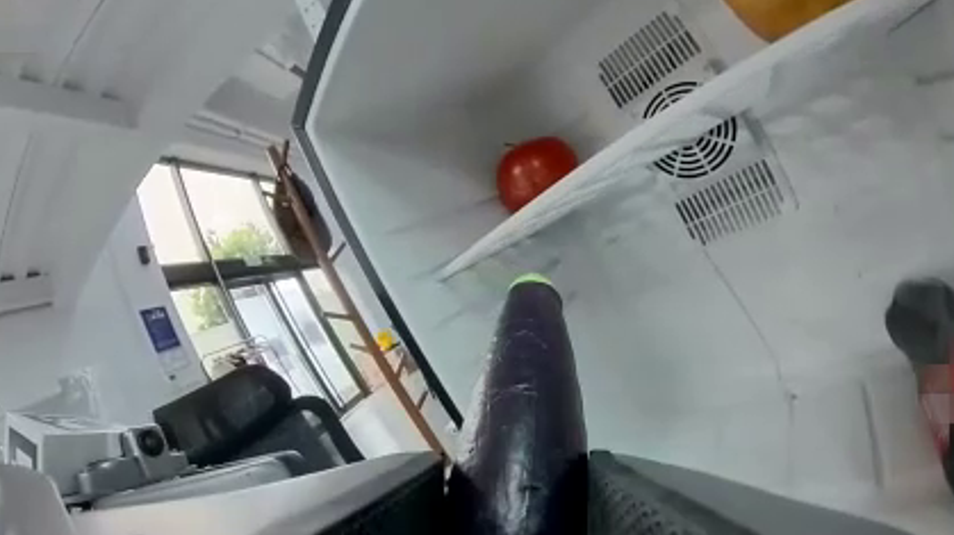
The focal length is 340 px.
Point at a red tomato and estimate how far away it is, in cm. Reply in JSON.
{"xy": [533, 174], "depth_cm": 29.1}
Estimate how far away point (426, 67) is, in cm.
23.8
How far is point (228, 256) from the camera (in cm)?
370.0
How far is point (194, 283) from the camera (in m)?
3.059
